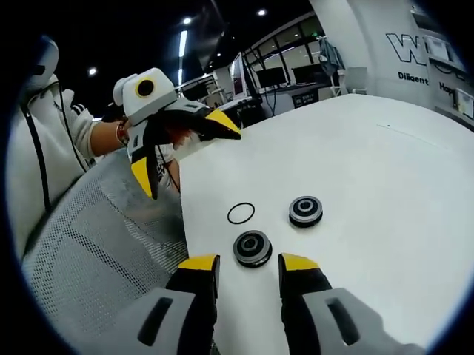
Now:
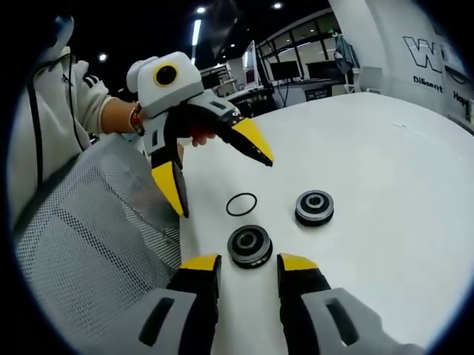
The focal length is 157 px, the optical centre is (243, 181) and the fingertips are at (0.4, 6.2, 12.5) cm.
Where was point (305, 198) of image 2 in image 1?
[297, 203]
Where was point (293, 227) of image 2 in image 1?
[288, 229]
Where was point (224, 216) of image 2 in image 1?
[226, 224]
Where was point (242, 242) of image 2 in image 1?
[246, 245]
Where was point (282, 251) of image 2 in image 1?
[283, 251]
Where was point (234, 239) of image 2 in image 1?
[238, 243]
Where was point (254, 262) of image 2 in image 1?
[256, 262]
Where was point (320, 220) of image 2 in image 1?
[311, 221]
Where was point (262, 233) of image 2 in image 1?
[262, 237]
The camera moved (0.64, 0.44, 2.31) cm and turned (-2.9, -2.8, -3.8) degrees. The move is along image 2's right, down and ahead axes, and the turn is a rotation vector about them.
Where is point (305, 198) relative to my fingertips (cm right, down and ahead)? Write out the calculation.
Match in image 1: (297, 203)
Lens distortion: small
With the camera's turn undone = (297, 203) rotated by (2.9, 2.8, 3.8) degrees = (304, 199)
Parallax in x = 304 - 305 = -1 px, too small to triangulate
Depth by eye ~ 16.0 cm
Right of the camera ~ 6.7 cm
Down from the camera ~ 1.9 cm
Offset = (right, down, depth) - fingertips = (6.7, 1.9, 16.0) - (0.4, 6.2, 12.5) = (6.3, -4.3, 3.5) cm
Between the fingers? no
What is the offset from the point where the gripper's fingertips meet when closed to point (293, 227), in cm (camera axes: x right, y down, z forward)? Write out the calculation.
Match in image 1: (288, 229)
Lens distortion: small
With the camera's turn undone = (288, 229) rotated by (2.9, 2.8, 3.8) degrees = (293, 224)
Parallax in y = 224 - 227 = -3 px, too small to triangulate
Depth by eye ~ 15.8 cm
Right of the camera ~ 5.4 cm
Down from the camera ~ 5.0 cm
Offset = (right, down, depth) - fingertips = (5.4, 5.0, 15.8) - (0.4, 6.2, 12.5) = (5.0, -1.2, 3.3) cm
Between the fingers? no
